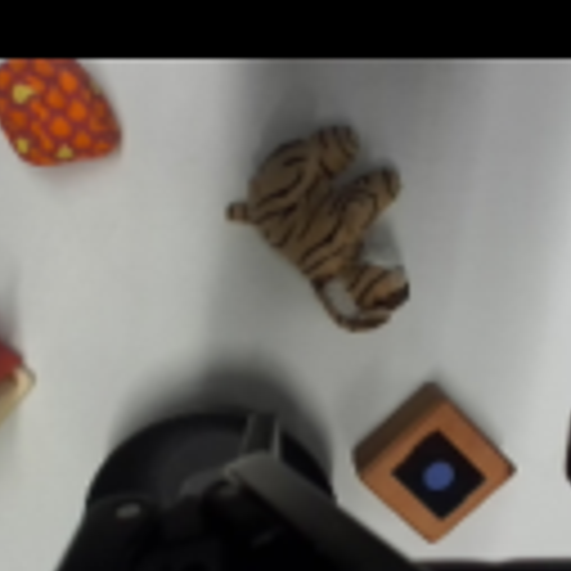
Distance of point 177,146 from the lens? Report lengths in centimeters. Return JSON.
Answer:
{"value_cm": 39.1}
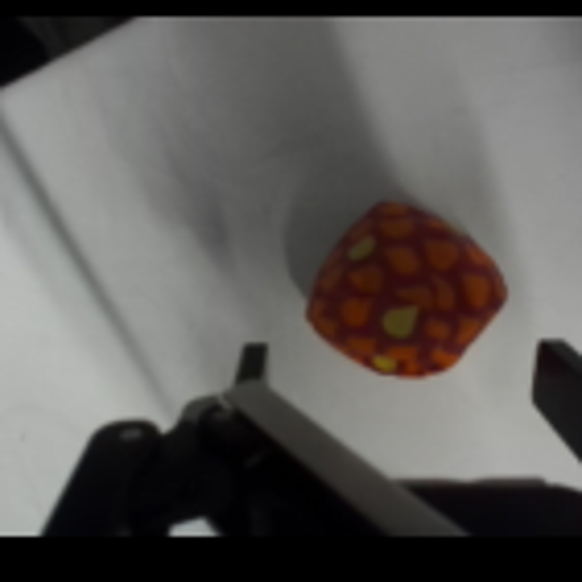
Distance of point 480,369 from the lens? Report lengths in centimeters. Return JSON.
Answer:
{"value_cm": 22.7}
